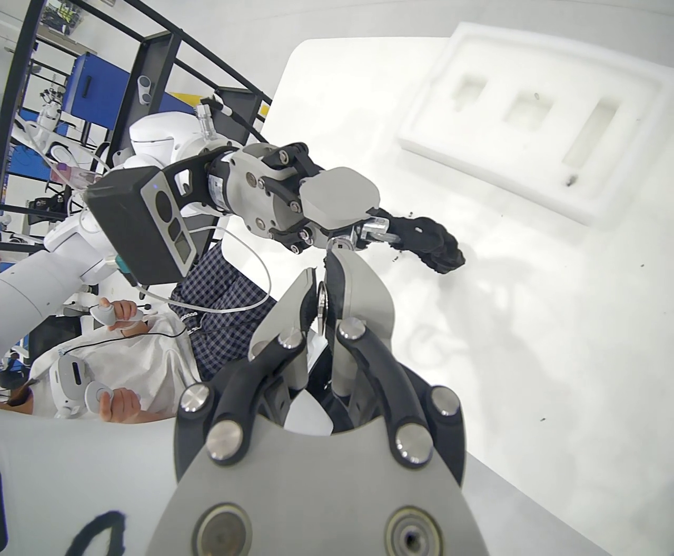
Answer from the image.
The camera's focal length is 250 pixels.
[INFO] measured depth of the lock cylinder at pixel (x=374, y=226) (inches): 6.5
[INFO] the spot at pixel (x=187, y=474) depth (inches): 2.0
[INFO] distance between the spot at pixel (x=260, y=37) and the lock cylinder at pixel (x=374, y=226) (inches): 81.7
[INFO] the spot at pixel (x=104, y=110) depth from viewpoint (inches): 66.5
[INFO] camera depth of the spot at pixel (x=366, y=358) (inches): 2.9
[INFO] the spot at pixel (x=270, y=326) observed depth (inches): 3.8
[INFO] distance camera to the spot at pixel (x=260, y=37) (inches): 60.8
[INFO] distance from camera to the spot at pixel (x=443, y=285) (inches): 16.0
